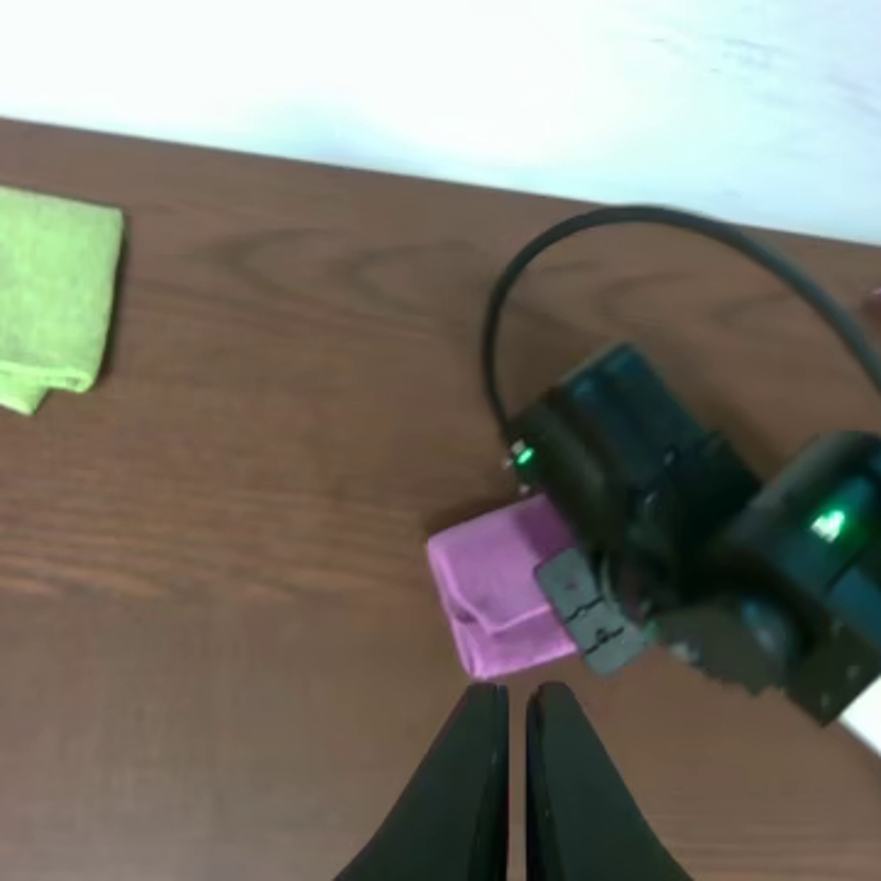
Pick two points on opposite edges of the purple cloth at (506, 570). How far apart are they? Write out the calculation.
Physical size ≈ 8.6 cm
Edge pixels: (488, 515), (537, 661)
Size in pixels = √((537 - 488)² + (661 - 515)²) = 154 px
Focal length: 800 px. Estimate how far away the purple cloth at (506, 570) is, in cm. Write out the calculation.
Distance = focal length × physical size / size in pixels = 800 × 8.6 / 154 = 44.7 cm
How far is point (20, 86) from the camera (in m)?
0.58
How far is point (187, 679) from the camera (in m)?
0.46
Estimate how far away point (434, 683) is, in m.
0.49
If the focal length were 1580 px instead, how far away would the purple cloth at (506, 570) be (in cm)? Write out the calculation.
Distance = focal length × physical size / size in pixels = 1580 × 8.6 / 154 = 88.2 cm
